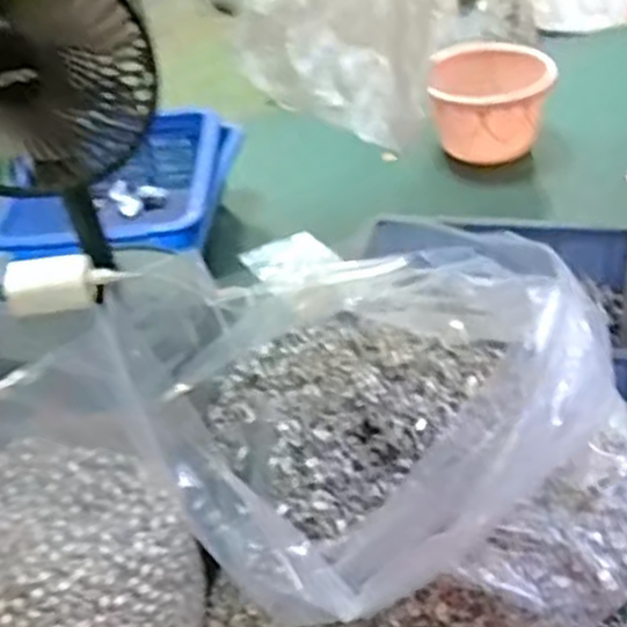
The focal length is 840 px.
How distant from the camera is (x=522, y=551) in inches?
17.26

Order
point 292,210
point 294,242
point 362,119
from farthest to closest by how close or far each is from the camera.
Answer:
point 292,210, point 294,242, point 362,119

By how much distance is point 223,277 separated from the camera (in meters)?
0.864

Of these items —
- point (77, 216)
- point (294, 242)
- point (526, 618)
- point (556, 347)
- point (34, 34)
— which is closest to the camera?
point (556, 347)

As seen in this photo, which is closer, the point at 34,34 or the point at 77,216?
the point at 34,34

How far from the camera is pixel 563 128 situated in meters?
1.391

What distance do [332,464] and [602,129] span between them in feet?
3.510

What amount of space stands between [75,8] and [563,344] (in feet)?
1.073

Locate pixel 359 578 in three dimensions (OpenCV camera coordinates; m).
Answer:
(0.022, 0.128, 0.393)

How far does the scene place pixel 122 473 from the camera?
0.449m

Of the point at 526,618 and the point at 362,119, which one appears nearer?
the point at 362,119

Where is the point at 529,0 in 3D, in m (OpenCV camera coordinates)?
(0.565, -0.805, 2.260)

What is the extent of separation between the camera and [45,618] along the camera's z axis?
0.393 meters

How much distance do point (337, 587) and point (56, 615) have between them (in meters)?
0.133

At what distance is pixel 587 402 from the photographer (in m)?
0.399

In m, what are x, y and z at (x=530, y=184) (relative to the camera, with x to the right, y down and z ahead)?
(0.239, -0.139, 0.929)

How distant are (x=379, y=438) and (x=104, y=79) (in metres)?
0.265

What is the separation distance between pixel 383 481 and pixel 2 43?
31.8cm

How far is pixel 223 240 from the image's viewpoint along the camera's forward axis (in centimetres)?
93.1

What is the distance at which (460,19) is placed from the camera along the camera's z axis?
2.335 m

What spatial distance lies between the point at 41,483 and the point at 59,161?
208 mm

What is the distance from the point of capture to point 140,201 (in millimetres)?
938

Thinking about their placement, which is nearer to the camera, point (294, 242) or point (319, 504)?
point (319, 504)
